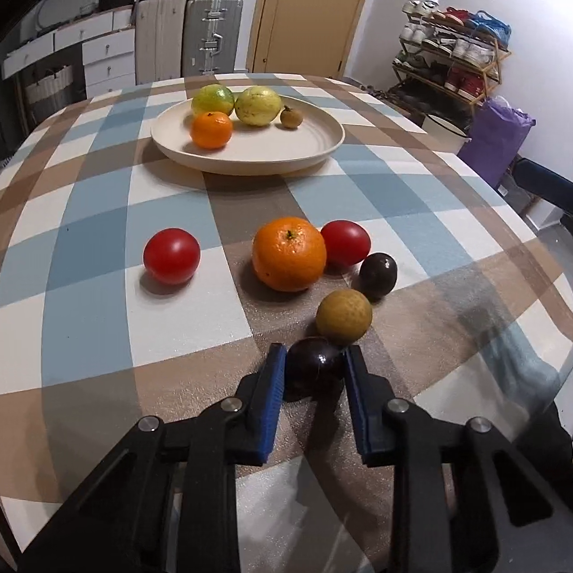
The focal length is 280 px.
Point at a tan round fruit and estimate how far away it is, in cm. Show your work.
Position in the image: (343, 318)
Edges: (322, 301), (366, 330)
Span in pixels = sqrt((366 - 322)**2 + (330 - 301)**2) = 53 px
True span ~ 2.7 cm
Depth = focal length * true span / span in pixels = 280 * 2.7 / 53 = 14.3 cm
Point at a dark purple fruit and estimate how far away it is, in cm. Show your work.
Position in the image: (378, 270)
Edges: (378, 252), (378, 298)
Span in pixels = 298 - 252 = 46 px
True span ~ 2.8 cm
Depth = focal length * true span / span in pixels = 280 * 2.8 / 46 = 17.0 cm
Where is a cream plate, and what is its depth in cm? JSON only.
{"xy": [271, 148], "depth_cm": 25.4}
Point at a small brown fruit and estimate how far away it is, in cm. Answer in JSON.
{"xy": [291, 118], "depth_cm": 28.0}
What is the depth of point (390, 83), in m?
1.904
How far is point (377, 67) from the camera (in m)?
1.949
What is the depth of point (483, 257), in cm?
23.0
